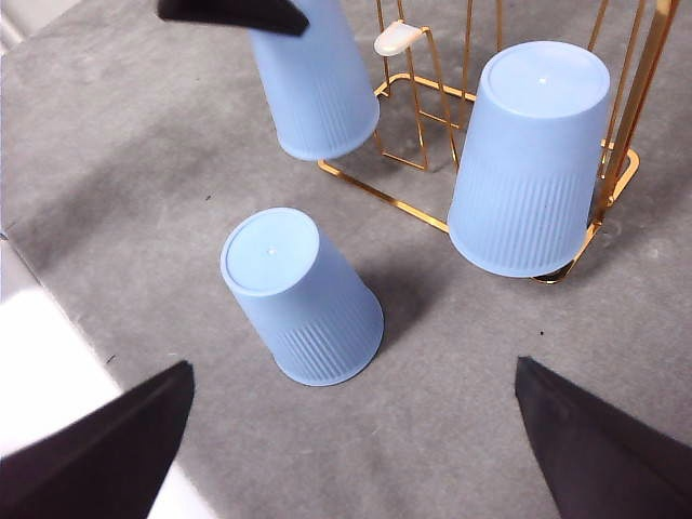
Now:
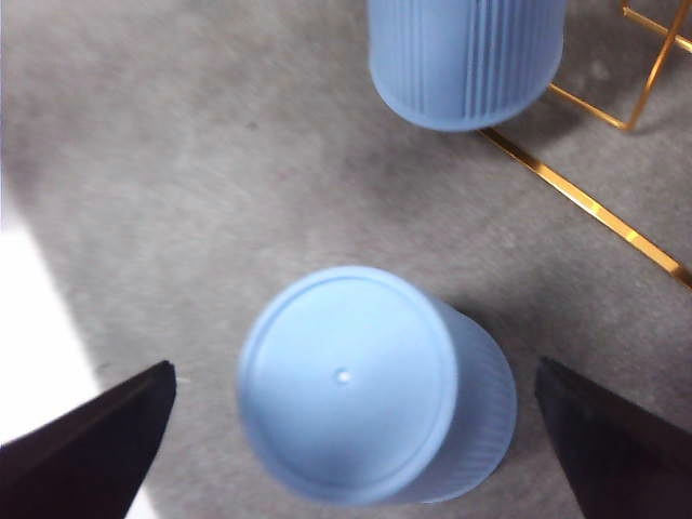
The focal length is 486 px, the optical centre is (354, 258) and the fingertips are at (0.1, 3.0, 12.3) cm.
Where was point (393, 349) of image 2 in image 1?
[294, 236]
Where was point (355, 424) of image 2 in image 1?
[275, 267]
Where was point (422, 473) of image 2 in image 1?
[304, 278]
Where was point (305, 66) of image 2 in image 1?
[240, 160]
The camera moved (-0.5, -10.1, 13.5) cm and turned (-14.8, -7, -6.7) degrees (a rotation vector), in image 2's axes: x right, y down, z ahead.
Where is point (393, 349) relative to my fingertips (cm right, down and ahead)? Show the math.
Match in image 1: (294, 236)
Lens distortion: small
Without the rotation = (294, 236) rotated by (14.8, 7, 6.7) degrees = (363, 103)
Parallax in y = 103 − 349 = -246 px
Pixels from centre = 103 − 258 = -155 px
Depth = (focal length × move down − pixels from centre × move ahead) / parallax = (486 × (-10.1) − (-155) × 13.5) / (-246) = (-4908.6 − (-2092.5)) / (-246) = -2816.1 / (-246) = 11.4 cm
Right of the camera = (x − centre x) × depth / focal length = (393 − 354) × 11.4 / 486 = 0.9 cm
Down from the camera = (y − centre y) × depth / focal length = (349 − 258) × 11.4 / 486 = 2.1 cm
Offset = (right, down, depth) − fingertips = (0.9, 2.1, 11.4) − (0.1, 3.0, 12.3) = (0.8, -0.9, -0.9) cm
Between the fingers? maybe
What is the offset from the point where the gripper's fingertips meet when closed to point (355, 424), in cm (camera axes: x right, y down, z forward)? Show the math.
Match in image 1: (275, 267)
Lens distortion: small
Without the rotation = (275, 267) rotated by (14.8, 7, 6.7) degrees = (341, 134)
Parallax in y = 134 − 424 = -290 px
Pixels from centre = 134 − 258 = -124 px
Depth = (focal length × move down − pixels from centre × move ahead) / parallax = (486 × (-10.1) − (-124) × 13.5) / (-290) = (-4908.6 − (-1674)) / (-290) = -3234.6 / (-290) = 11.2 cm
Right of the camera = (x − centre x) × depth / focal length = (355 − 354) × 11.2 / 486 = 0.0 cm
Down from the camera = (y − centre y) × depth / focal length = (424 − 258) × 11.2 / 486 = 3.8 cm
Offset = (right, down, depth) − fingertips = (0.0, 3.8, 11.2) − (0.1, 3.0, 12.3) = (-0.1, 0.8, -1.1) cm
Between the fingers? yes
